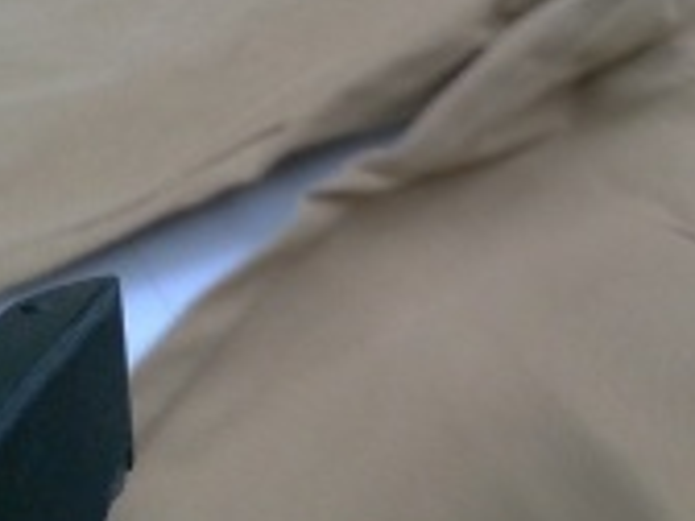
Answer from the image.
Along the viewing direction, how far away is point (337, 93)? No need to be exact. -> 19 centimetres
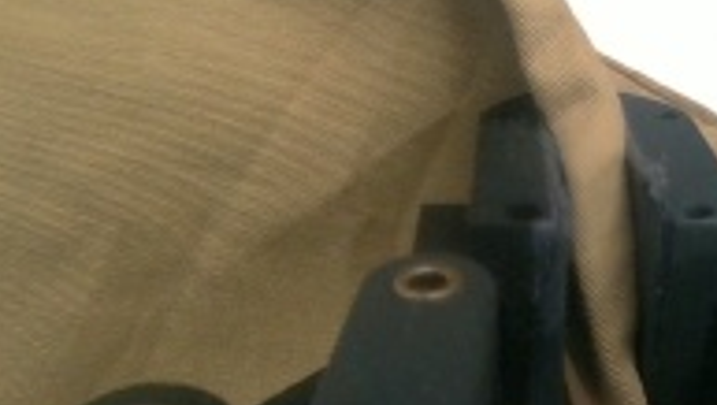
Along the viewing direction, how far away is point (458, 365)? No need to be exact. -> 7 centimetres
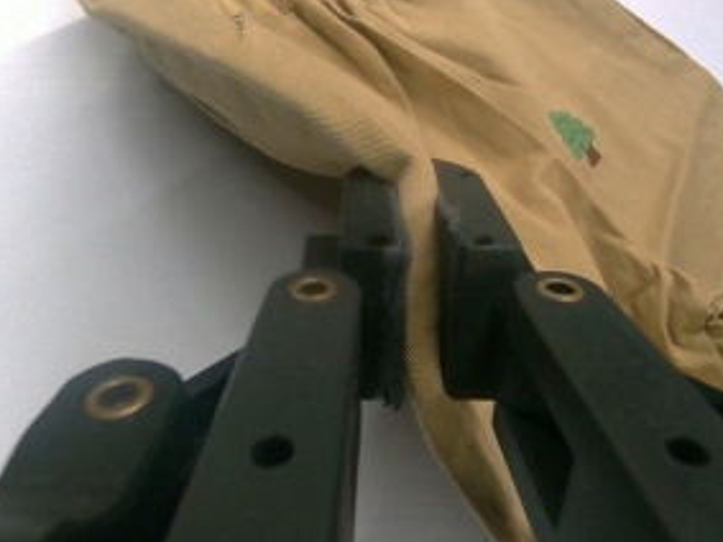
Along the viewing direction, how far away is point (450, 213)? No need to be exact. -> 10 centimetres
